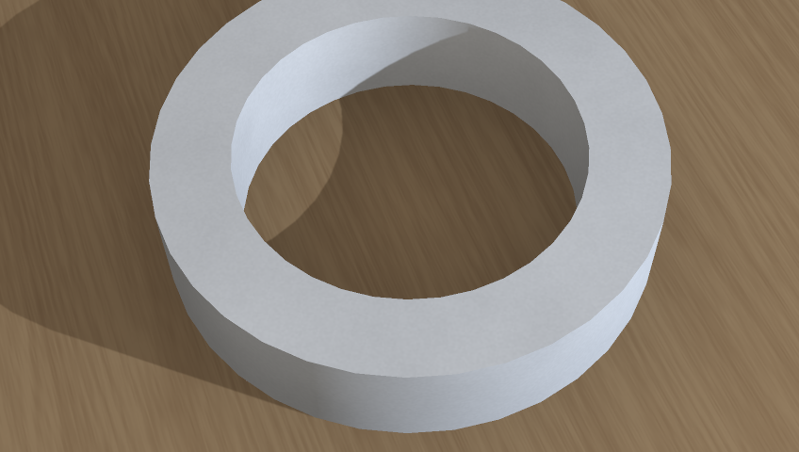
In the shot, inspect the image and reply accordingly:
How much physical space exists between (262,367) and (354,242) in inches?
1.71

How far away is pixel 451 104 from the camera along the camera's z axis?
0.311 meters

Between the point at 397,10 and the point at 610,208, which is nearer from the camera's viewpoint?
the point at 610,208

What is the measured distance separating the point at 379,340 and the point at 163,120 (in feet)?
0.237

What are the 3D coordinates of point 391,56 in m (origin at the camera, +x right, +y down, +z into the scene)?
(-0.002, -0.040, 0.306)

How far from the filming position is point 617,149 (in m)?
0.272

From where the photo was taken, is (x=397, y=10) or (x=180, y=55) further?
(x=180, y=55)

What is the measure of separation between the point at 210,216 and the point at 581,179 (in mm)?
82

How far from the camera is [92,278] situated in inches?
11.19

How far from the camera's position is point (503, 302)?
25.1 cm

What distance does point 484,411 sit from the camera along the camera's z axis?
0.259m

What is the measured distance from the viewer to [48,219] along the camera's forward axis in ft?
0.962

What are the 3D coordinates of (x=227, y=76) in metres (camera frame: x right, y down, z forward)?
(-0.038, -0.033, 0.285)

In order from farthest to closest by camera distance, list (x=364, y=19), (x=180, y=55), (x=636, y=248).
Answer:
(x=180, y=55)
(x=364, y=19)
(x=636, y=248)

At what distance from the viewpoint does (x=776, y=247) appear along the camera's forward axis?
0.287 m

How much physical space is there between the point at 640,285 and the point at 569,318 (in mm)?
25

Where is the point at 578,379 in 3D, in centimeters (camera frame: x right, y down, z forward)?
(3.7, 3.2, 26.9)

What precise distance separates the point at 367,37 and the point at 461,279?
0.061m

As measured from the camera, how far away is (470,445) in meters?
0.260

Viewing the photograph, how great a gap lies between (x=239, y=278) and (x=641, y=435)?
8.7cm

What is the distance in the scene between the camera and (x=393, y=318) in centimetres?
24.9

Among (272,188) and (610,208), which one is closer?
(610,208)

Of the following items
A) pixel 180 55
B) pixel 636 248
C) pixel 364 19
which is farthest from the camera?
pixel 180 55
